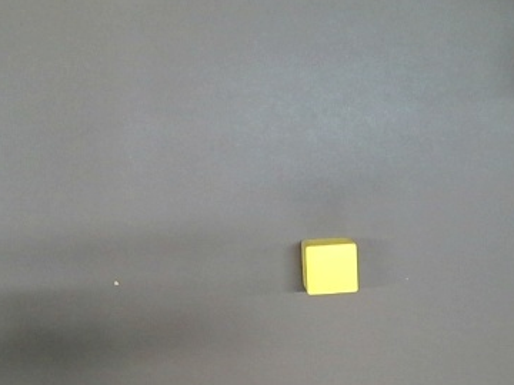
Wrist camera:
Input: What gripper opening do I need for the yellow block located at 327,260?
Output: Roughly 5.2 cm.
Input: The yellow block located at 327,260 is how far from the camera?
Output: Roughly 54.3 cm.
